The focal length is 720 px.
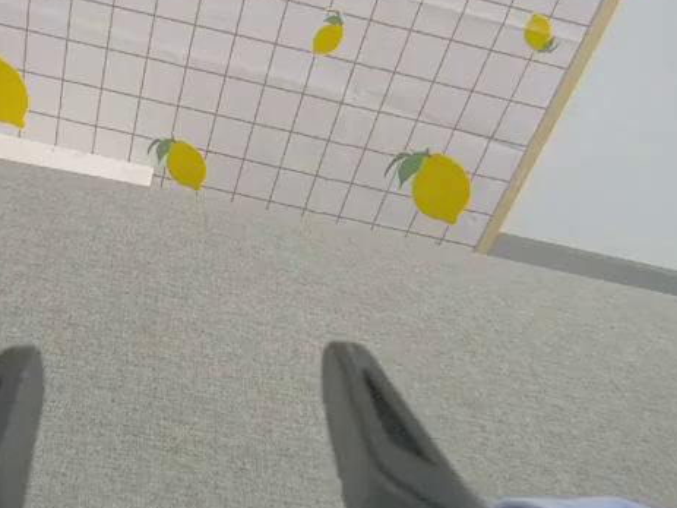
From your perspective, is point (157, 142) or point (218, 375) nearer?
point (218, 375)

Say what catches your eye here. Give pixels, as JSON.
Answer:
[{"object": "small white block", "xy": [69, 161]}]

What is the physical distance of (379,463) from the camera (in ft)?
0.27

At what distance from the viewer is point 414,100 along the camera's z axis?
0.93 metres

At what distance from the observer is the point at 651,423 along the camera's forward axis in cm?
36.2

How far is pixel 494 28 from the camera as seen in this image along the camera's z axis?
897mm

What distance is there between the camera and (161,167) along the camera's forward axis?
3.005 ft

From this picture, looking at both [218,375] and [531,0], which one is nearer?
[218,375]

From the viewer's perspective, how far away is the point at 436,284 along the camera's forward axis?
1.378 feet

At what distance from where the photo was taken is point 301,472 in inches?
10.03

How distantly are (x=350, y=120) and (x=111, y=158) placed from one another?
0.997 ft

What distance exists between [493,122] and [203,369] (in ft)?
2.43

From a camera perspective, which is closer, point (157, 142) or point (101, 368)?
point (101, 368)

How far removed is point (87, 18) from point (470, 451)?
2.334ft

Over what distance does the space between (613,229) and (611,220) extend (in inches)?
0.69

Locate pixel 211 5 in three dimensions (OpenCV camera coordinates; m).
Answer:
(-0.146, -0.286, 0.829)

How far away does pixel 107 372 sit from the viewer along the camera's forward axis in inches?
10.33

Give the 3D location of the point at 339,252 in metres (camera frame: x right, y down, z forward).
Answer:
(0.000, -0.001, 0.423)
